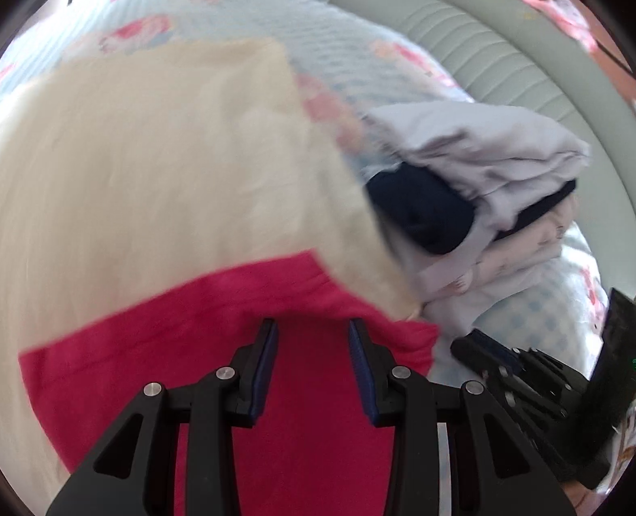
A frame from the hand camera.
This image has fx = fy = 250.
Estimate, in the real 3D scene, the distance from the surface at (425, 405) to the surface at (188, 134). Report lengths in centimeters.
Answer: 20.8 cm
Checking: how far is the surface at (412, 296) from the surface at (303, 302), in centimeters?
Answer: 8.2 cm
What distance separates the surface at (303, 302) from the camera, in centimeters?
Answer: 12.9 cm
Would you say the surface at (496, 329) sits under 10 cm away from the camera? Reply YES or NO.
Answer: NO
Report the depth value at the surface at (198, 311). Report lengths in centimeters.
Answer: 10.7 cm
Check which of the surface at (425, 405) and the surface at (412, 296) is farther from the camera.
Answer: The surface at (412, 296)
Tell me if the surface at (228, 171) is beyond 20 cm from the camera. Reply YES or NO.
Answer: NO
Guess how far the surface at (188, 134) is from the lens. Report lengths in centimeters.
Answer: 14.9 cm
